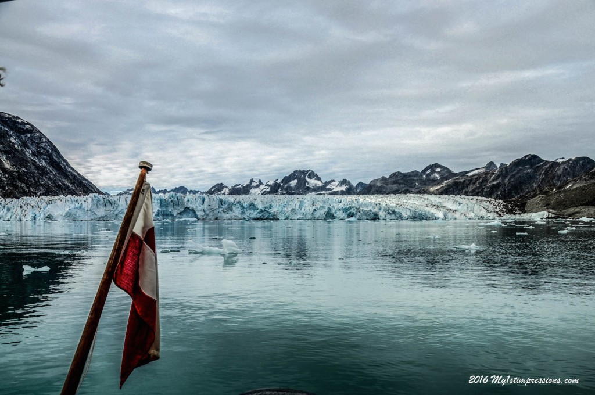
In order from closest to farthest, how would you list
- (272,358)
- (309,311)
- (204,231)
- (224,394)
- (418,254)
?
(224,394), (272,358), (309,311), (418,254), (204,231)

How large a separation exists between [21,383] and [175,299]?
6517mm

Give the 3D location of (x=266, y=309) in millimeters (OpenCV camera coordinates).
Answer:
(-851, 3077, 11820)

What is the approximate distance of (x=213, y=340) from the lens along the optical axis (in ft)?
29.7

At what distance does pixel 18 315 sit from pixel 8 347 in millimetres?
2982

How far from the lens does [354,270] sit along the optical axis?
1934 cm

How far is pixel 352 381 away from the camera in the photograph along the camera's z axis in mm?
6949

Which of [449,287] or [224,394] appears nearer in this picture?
[224,394]

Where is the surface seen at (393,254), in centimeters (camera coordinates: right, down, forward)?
(584, 350, 2639)

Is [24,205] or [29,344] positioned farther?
[24,205]

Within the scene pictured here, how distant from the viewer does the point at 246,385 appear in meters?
6.74

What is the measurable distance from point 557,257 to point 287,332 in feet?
69.3

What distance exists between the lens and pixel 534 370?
24.3ft

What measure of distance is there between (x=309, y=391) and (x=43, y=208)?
81.8 m

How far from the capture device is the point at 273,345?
8.66m

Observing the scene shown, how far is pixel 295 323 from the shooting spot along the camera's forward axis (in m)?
10.4

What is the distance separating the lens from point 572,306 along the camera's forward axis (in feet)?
39.5

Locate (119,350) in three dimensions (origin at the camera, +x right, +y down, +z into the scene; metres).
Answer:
(-3.50, 3.01, 8.49)

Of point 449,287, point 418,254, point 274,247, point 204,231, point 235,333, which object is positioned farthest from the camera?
point 204,231

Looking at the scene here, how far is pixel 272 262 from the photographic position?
2230 cm

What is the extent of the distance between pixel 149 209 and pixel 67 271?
1658 cm

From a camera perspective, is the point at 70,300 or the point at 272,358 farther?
the point at 70,300

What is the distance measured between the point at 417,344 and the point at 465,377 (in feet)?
5.14
